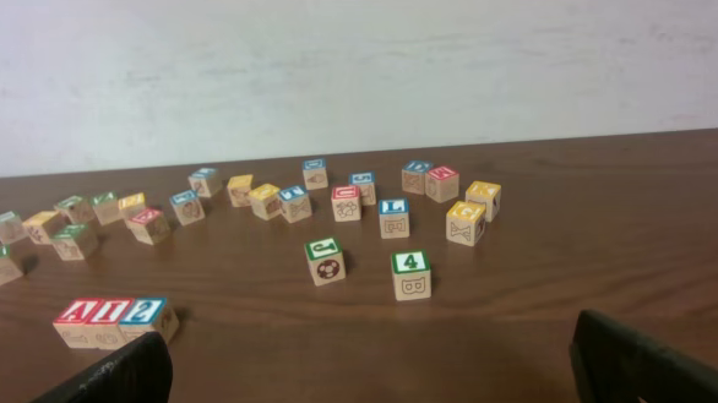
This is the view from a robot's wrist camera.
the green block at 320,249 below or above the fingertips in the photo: Above.
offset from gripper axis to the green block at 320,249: Left: 3.7 cm; down: 11.1 cm.
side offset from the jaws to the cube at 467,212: Right: 10.4 cm.
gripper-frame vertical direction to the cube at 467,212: Down.
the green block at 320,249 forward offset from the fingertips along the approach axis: 24.7 cm.
